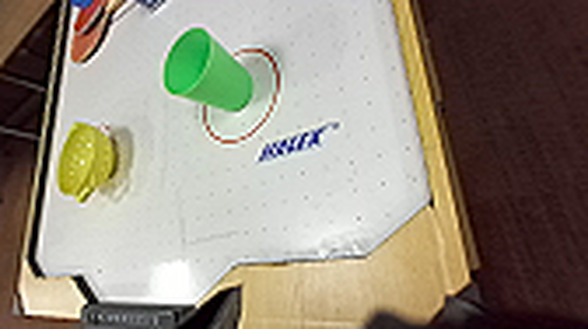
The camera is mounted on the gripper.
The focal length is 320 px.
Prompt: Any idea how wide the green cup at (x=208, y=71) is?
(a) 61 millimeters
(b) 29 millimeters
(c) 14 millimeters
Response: a

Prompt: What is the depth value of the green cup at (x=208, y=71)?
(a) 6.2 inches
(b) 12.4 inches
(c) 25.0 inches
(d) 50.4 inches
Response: b

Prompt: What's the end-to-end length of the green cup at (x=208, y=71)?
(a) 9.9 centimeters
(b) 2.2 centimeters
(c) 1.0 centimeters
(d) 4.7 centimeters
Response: a

